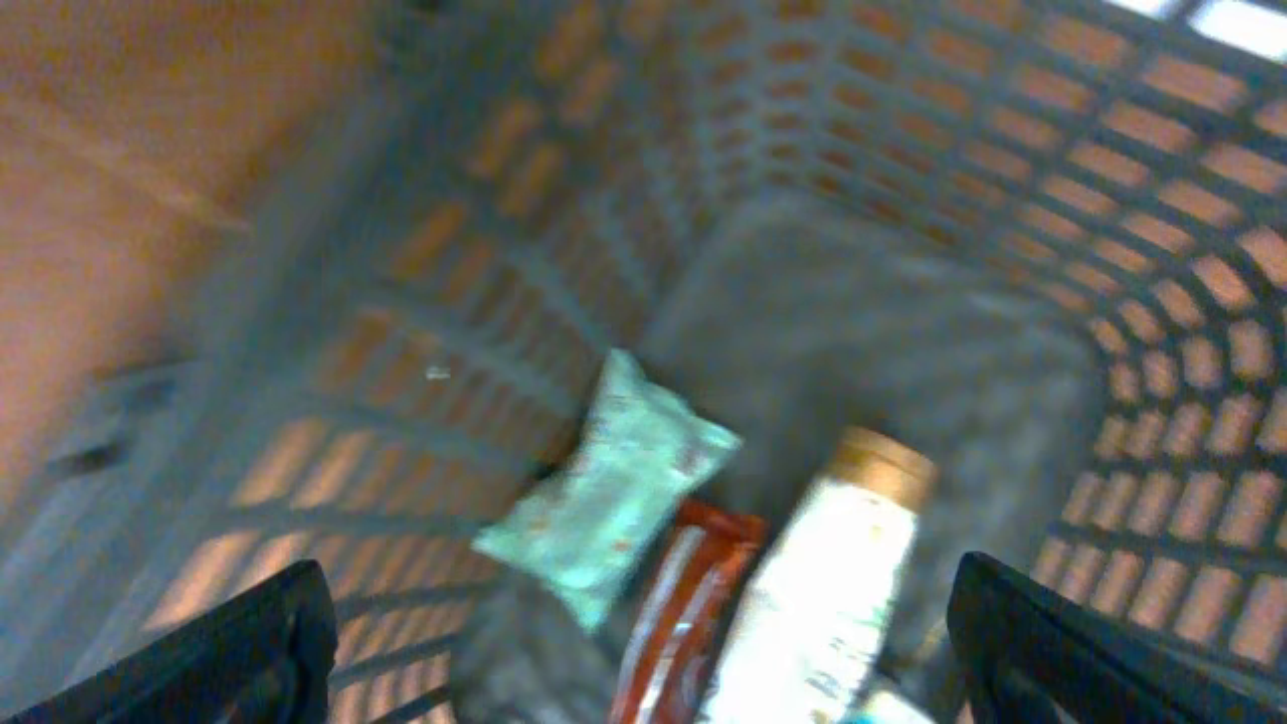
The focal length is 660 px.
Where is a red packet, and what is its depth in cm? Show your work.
Position in the image: (716, 539)
Edges: (644, 605), (712, 631)
Size in the image = √((712 − 644)² + (631 − 605)²) = 73 px
True size ≈ 3.6 cm
Distance from the camera = focal length × true size ÷ size in the image = 660 × 3.6 ÷ 73 = 32.5 cm
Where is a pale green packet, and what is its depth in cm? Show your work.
Position in the image: (578, 529)
Edges: (543, 579), (676, 397)
Size in the image = √((676 − 543)² + (579 − 397)²) = 225 px
True size ≈ 11.4 cm
Distance from the camera = focal length × true size ÷ size in the image = 660 × 11.4 ÷ 225 = 33.4 cm
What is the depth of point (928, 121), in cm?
28.2
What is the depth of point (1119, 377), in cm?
32.2
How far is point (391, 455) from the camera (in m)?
0.222
